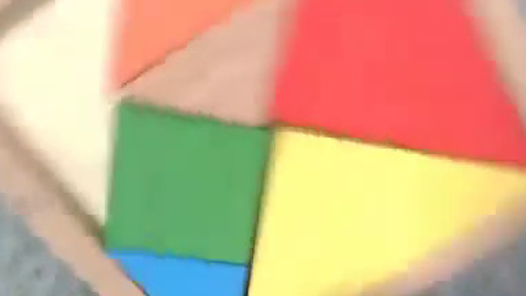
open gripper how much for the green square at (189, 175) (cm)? That'd be about 3.4 cm.
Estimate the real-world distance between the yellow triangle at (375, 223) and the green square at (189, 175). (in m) I'd say 0.048 m.
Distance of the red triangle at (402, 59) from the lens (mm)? The depth is 141 mm.
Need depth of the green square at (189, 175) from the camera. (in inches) Maybe 5.8 in.
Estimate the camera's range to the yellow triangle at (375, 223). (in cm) I'd say 16.0 cm.
